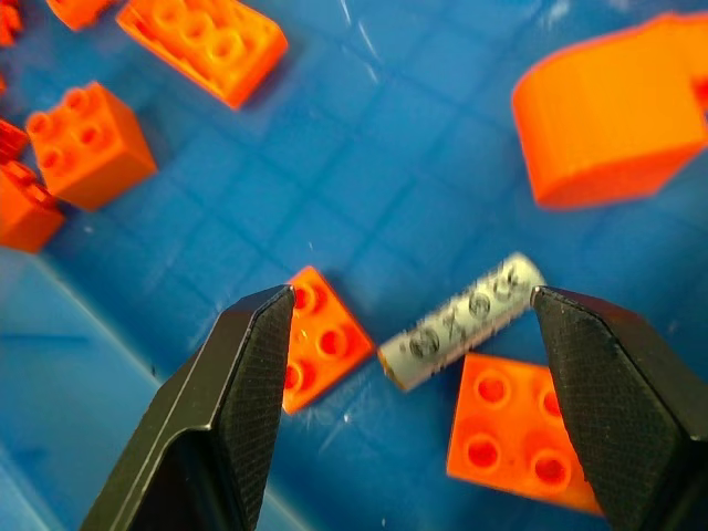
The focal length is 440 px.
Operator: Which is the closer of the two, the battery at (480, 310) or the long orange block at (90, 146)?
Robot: The battery
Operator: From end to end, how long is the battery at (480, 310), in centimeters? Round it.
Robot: Approximately 5 centimeters
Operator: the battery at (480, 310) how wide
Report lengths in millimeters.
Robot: Approximately 14 millimeters
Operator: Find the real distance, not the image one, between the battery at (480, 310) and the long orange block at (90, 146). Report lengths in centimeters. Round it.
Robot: Approximately 14 centimeters
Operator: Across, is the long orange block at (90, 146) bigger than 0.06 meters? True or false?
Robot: False
